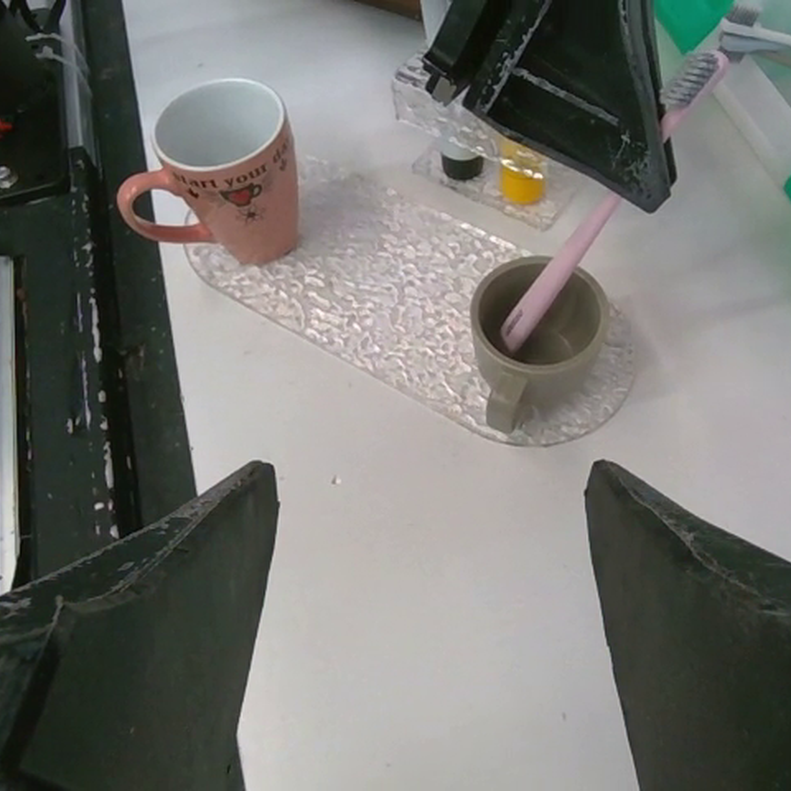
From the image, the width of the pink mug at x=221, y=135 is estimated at 7.4 cm.
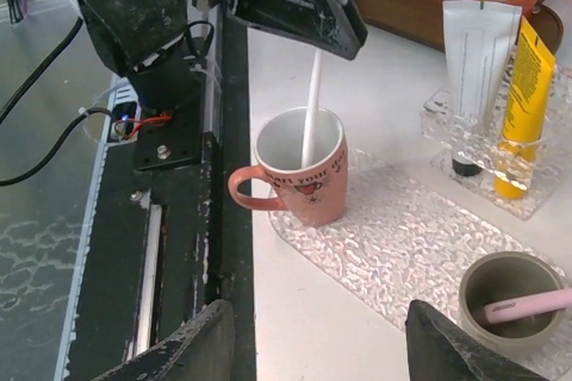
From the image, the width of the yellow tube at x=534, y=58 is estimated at 2.7 cm.
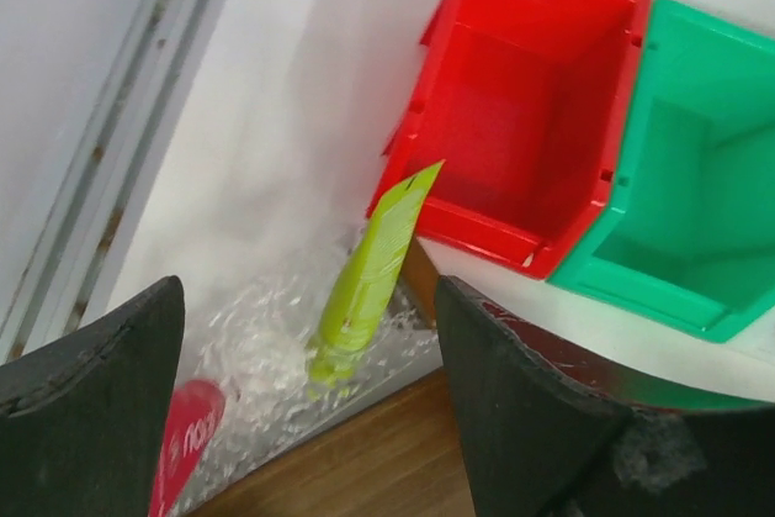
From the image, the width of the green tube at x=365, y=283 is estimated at 2.5 cm.
